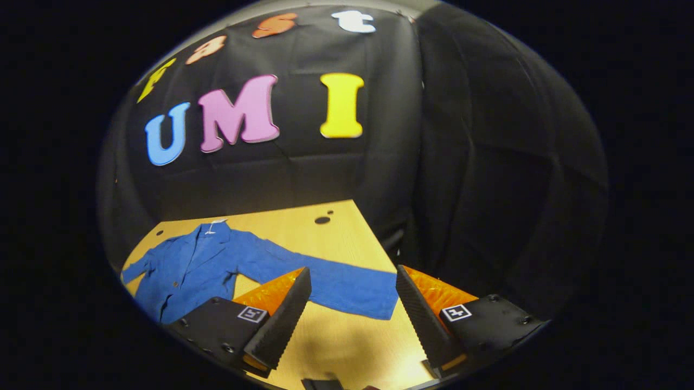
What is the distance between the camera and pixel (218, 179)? 57.5 cm.
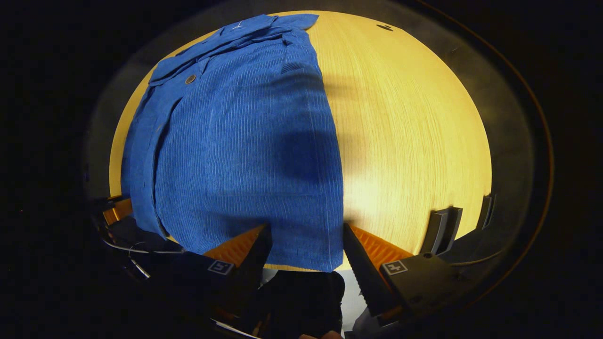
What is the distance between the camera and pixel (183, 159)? 12.4 cm.
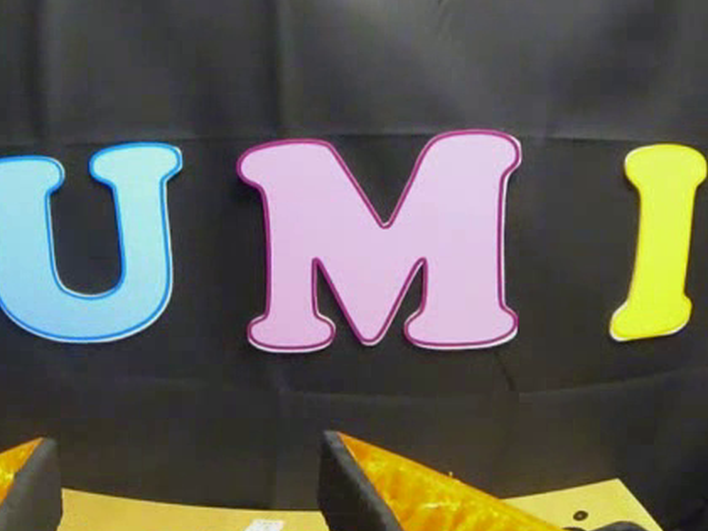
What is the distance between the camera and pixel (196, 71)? 63.6 cm.
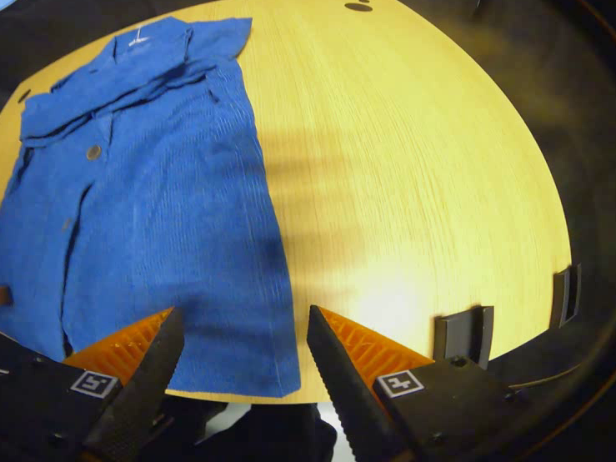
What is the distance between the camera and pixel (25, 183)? 20.0 cm.
